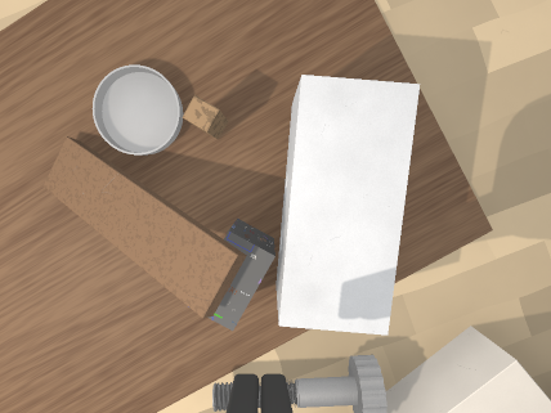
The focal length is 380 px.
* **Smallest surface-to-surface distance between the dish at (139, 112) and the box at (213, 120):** 0.4 inches
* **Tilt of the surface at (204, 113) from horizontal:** 0 degrees
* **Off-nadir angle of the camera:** 5 degrees
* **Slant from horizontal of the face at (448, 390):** 90 degrees
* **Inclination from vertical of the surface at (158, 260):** 63 degrees
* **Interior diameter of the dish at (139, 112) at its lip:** 2.3 inches
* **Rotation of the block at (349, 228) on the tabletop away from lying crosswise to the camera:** 85 degrees
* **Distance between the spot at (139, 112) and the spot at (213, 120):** 3.1 inches
